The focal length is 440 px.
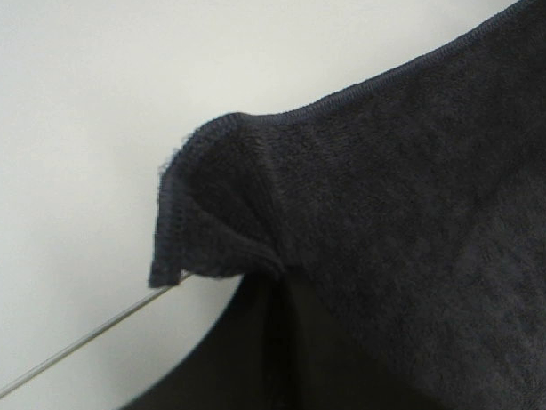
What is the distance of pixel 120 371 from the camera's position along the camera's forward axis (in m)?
0.230

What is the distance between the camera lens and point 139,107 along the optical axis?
0.315 metres

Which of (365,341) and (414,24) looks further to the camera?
(414,24)

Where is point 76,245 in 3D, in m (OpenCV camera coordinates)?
(-0.117, 0.024, 0.264)

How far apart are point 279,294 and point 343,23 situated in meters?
0.309

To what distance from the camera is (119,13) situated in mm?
361

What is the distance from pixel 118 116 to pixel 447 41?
0.260 m

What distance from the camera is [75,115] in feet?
1.024

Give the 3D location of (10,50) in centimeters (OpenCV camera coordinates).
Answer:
(-20.6, -12.2, 34.1)

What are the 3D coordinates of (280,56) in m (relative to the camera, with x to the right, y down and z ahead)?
(0.006, -0.116, 0.339)

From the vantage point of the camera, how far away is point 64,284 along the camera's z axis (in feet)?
0.829

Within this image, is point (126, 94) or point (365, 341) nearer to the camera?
point (365, 341)

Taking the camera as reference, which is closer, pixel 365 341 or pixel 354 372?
pixel 354 372

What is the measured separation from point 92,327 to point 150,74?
7.39 inches

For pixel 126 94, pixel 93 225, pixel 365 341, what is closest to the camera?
pixel 365 341

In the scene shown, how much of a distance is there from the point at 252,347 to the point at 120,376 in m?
0.177

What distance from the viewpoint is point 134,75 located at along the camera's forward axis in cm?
33.0

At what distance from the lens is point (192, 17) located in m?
0.360

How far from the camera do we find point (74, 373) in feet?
0.755

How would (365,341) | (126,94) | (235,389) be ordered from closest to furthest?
(235,389), (365,341), (126,94)

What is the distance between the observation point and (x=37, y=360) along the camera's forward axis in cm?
23.3

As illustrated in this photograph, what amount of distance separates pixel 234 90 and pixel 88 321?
0.600 ft

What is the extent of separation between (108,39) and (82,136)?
0.096 meters
